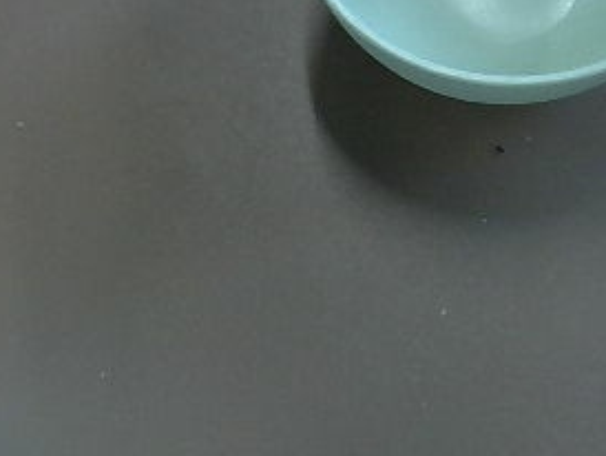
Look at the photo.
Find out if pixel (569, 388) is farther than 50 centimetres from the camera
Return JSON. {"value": false}
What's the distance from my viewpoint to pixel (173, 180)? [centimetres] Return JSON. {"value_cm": 35.5}
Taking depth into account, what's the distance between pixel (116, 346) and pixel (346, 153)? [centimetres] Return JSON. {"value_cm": 10.1}
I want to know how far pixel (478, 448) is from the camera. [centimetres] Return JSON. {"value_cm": 31.8}
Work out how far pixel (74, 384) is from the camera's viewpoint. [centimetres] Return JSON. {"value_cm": 33.8}
